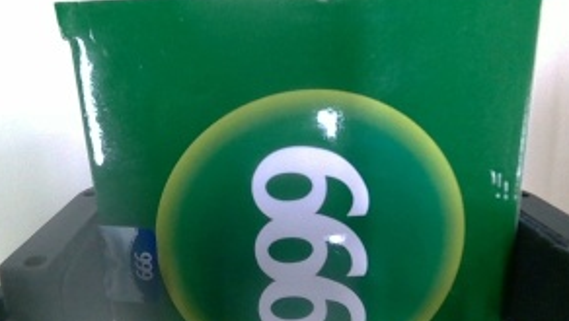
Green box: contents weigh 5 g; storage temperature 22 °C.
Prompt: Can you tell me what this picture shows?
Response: A close-up of a shiny green box with white digits inside a yellow-edged circle, with dark gripper parts on either side and a pale background.

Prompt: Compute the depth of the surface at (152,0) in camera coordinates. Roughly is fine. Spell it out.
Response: Sixty-six millimetres

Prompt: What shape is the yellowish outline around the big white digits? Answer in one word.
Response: Circle

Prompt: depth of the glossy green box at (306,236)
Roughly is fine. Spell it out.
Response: Seventy-four millimetres

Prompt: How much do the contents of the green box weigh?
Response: 5 g

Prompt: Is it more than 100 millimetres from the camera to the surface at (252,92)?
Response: No

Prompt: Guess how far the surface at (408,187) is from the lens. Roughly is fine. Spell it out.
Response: Seventy-three millimetres

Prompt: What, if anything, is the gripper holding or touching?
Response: It appears to be holding a green box between its dark jaws.

